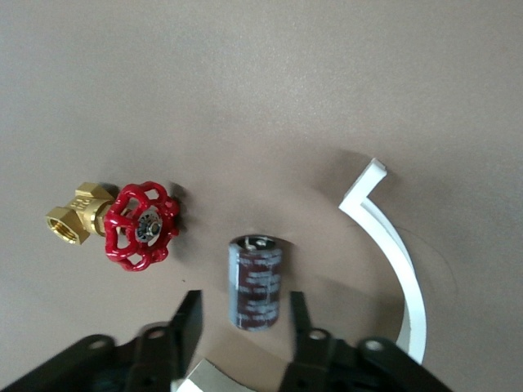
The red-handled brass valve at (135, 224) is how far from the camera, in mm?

Roughly 163 mm.

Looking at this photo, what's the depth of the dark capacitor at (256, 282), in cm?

Roughly 16.8 cm.

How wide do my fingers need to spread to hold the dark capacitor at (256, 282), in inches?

Roughly 1.1 in.

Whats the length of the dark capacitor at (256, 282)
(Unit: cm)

Roughly 5.2 cm.

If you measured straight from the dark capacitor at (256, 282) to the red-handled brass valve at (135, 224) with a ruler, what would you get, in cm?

Roughly 6.9 cm.

